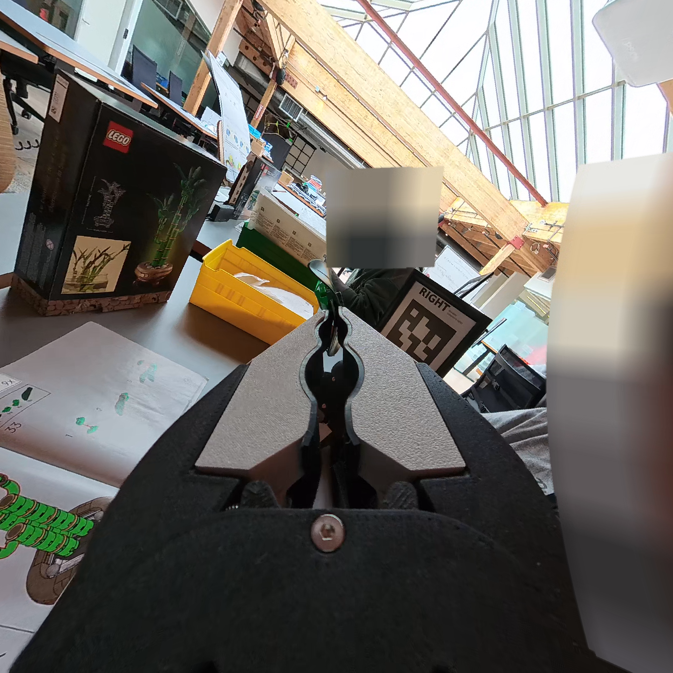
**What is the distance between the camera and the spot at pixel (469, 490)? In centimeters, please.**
6.0 cm

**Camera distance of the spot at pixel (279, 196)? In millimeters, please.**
2183 mm

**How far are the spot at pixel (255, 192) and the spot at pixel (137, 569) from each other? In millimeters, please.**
1381 mm

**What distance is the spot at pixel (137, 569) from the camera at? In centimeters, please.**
4.6 cm

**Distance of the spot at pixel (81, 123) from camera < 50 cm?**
yes

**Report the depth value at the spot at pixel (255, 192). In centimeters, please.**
121.7 cm

